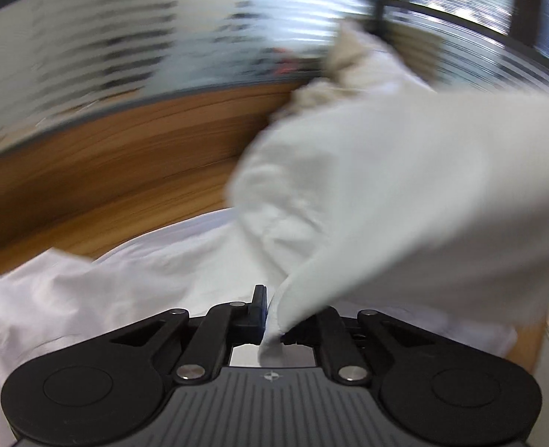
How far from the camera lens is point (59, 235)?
0.302 m

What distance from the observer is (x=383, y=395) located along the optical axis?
50 mm

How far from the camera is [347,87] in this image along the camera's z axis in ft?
1.275

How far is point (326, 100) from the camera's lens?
15.68 inches

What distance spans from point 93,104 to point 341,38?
16.20 inches

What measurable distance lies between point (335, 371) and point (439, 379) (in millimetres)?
27

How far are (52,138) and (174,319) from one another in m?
0.350

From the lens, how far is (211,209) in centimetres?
36.7

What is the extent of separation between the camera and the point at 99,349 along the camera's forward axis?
62 mm

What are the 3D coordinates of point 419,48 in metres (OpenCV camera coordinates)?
(0.295, -0.357, 0.437)

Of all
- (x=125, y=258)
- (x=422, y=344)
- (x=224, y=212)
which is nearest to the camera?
(x=422, y=344)

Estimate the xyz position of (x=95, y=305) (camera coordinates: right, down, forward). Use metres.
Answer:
(-0.165, 0.075, 0.214)

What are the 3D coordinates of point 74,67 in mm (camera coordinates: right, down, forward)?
(-254, -197, 248)

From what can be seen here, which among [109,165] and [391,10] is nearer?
[109,165]

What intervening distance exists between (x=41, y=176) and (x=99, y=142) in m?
0.100

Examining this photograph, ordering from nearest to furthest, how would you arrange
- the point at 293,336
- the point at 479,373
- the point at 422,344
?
the point at 479,373
the point at 422,344
the point at 293,336

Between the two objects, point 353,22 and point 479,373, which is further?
point 353,22

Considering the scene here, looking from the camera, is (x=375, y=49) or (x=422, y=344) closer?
(x=422, y=344)

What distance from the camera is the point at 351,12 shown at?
42.2 centimetres

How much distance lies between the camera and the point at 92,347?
2.42 inches

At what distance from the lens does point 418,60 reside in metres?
0.454

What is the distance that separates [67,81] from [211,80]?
0.716ft

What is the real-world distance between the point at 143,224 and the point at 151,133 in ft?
0.441
